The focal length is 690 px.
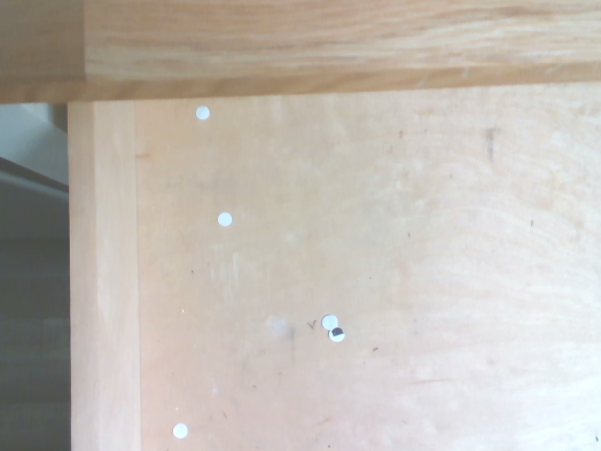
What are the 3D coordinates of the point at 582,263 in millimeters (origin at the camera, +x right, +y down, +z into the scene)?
(162, 22, 410)

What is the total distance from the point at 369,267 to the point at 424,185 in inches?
2.24

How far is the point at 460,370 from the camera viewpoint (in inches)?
15.87

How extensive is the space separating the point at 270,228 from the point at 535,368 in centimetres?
17.0

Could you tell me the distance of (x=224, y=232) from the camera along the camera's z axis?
396 millimetres

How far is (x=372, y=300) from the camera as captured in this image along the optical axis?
0.401 m

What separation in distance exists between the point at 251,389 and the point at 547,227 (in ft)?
0.631

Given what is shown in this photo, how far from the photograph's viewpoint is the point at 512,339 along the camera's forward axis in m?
0.405

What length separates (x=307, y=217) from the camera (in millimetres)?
398

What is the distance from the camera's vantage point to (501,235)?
1.331ft

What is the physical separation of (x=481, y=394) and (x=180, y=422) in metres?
0.171

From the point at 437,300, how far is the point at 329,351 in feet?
0.224

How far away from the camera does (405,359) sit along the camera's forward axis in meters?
0.402

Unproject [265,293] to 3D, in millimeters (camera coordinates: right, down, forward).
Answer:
(-20, 39, 398)

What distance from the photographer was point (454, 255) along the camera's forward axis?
403 mm

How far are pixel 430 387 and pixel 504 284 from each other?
0.239ft

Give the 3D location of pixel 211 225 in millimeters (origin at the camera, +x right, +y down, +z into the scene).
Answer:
(-51, 0, 396)

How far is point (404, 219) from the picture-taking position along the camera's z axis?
400mm
